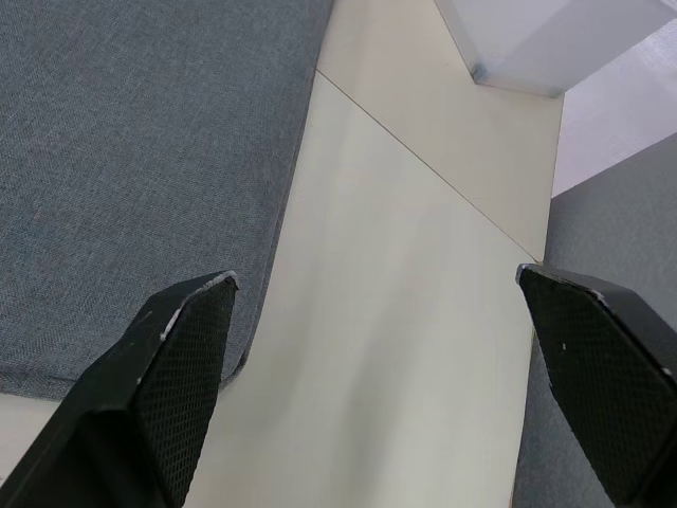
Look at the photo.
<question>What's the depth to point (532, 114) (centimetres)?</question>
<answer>45.5 cm</answer>
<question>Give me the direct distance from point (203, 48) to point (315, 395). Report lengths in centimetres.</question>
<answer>18.3 cm</answer>
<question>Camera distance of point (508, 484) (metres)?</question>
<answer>0.244 m</answer>
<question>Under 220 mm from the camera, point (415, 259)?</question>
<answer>nope</answer>
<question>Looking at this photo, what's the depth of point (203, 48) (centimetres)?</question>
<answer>21.4 cm</answer>
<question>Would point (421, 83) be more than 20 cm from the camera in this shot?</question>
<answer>yep</answer>
